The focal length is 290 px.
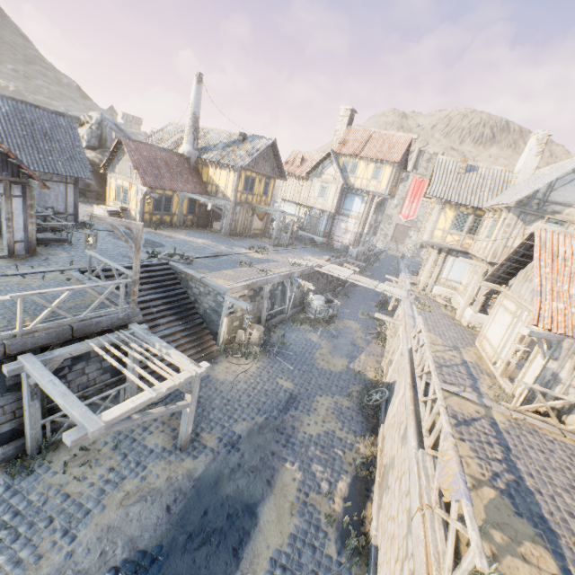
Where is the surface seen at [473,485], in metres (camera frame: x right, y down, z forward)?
(4.10, 4.36, 6.32)

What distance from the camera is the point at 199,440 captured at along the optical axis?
9.52m

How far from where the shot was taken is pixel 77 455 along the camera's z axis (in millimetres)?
8133

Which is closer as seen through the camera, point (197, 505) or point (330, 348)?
point (197, 505)

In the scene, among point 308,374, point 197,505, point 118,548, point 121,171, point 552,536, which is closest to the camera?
point 552,536

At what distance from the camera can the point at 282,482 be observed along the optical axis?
8.83 meters

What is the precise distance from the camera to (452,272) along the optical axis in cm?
2155

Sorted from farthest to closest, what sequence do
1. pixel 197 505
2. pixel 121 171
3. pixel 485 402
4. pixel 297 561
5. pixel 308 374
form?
pixel 121 171 > pixel 308 374 > pixel 485 402 > pixel 197 505 > pixel 297 561

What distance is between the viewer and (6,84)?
6141cm

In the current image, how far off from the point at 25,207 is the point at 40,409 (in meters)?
8.15

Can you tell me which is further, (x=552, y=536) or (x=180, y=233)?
(x=180, y=233)

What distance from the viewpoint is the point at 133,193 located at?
69.3ft

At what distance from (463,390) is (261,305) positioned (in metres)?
10.8

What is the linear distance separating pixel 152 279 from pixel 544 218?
796 inches

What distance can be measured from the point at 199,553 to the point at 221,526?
0.74 m

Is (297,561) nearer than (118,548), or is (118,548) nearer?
(118,548)

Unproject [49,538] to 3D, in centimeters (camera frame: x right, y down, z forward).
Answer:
(-524, 554, 634)

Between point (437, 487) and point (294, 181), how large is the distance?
33.5m

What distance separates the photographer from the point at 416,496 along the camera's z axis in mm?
5781

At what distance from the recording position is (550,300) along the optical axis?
9.21 metres

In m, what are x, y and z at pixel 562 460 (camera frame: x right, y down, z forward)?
(7.50, 4.71, 7.83)

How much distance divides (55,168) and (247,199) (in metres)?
14.0

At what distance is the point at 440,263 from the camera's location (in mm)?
21625
